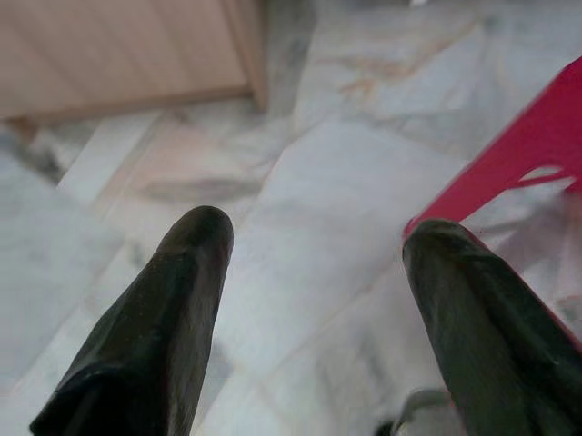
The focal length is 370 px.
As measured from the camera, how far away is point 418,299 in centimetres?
9.4

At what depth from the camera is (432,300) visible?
0.086 metres

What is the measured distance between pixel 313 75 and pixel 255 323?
0.555 metres

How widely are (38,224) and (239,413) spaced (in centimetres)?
59.4

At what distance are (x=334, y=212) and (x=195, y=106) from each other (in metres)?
0.412

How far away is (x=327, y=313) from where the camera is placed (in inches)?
25.02

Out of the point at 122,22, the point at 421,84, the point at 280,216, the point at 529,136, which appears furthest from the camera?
the point at 421,84

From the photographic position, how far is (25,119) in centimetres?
81.6

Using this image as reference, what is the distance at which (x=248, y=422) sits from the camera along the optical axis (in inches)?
22.96

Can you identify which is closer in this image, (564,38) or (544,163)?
(544,163)

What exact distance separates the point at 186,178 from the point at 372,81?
1.504 ft

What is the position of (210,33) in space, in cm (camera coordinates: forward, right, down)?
(60.4, -13.8, -30.1)

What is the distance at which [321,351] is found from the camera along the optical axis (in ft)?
2.009

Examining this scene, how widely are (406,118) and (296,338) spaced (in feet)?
1.650

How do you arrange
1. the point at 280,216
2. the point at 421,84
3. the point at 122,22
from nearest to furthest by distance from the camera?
the point at 122,22 → the point at 280,216 → the point at 421,84

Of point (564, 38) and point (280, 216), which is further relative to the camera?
point (564, 38)

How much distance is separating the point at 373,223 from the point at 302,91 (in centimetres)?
35.0

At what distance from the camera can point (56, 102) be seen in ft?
2.484

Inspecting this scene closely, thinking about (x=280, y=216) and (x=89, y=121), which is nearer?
(x=280, y=216)

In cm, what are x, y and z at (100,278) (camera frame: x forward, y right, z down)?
(73.6, -38.8, 12.3)

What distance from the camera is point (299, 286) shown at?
66.0 centimetres

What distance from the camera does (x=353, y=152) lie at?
767 millimetres

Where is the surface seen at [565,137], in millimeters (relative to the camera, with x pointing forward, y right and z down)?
(286, 209, -61)
